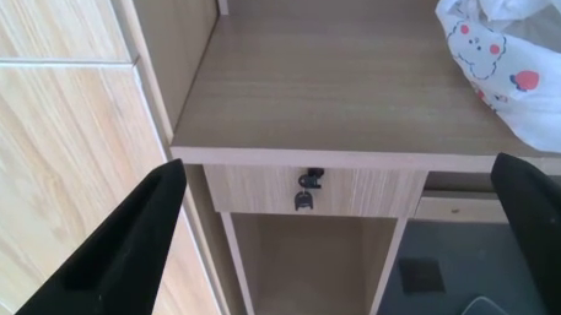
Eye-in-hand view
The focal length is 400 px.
Can you tell if the bag at pixel (545, 59) is closer to the camera than the key at pixel (306, 193)?
Answer: Yes
Report the point-to-point distance between pixel (30, 232) and the key at pixel (306, 193). (in centimeters)
Answer: 45.9 centimetres
For this image, determine the depth of pixel (30, 232). (in centimeters)
Answer: 64.9 centimetres
how far between pixel (33, 177) and the bag at pixel (545, 59)
(in centimeters)
Answer: 64.6 centimetres
Checking: how far is pixel (47, 157) from my camera right now? (in centimeters)
Answer: 52.1 centimetres
Depth reading at pixel (33, 177)? (in centimeters)
Answer: 55.0 centimetres
